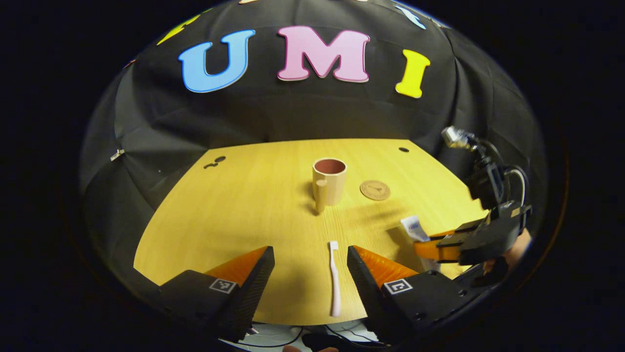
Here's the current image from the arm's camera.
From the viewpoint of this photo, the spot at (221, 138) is 62.0 cm away.
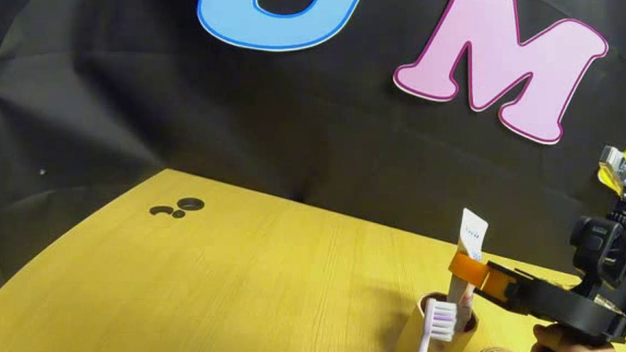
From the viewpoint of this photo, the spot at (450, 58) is 55.4 cm away.
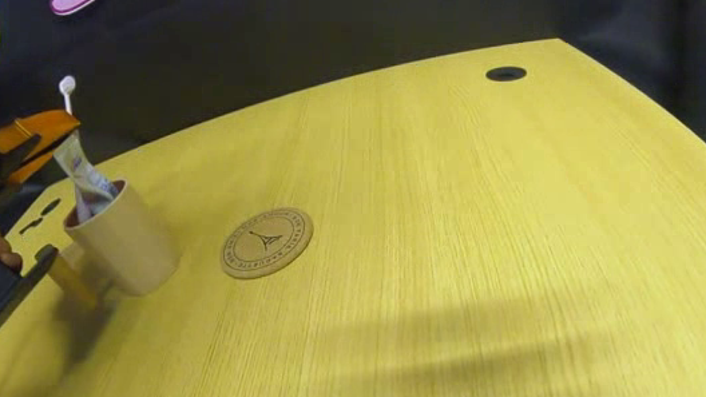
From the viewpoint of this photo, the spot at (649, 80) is 53.4 cm away.
